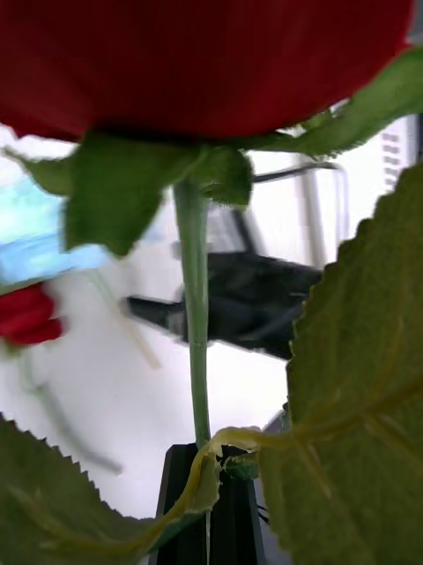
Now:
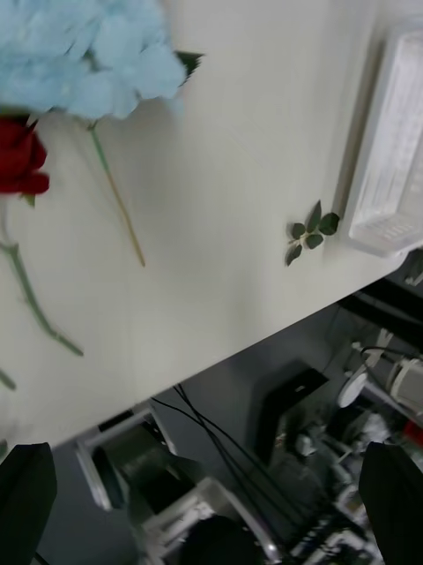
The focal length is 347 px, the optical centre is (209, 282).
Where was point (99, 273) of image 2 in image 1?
[120, 387]
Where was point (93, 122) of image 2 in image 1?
hidden
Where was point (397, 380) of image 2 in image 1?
out of view
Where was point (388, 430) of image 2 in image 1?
out of view
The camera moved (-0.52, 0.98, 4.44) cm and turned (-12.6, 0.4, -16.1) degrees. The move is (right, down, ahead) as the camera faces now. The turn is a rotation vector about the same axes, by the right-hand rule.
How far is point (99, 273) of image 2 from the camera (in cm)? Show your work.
Match in image 1: (120, 387)
Lens distortion: small
Corrected for the turn = (120, 387) rotated by (12.6, -0.4, 16.1) degrees = (106, 281)
Disparity in y = 281 - 273 = 8 px, too small to triangulate
Depth: about 40.4 cm
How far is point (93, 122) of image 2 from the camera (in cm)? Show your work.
Match in image 1: hidden, so can't triangulate
Depth: about 32.6 cm
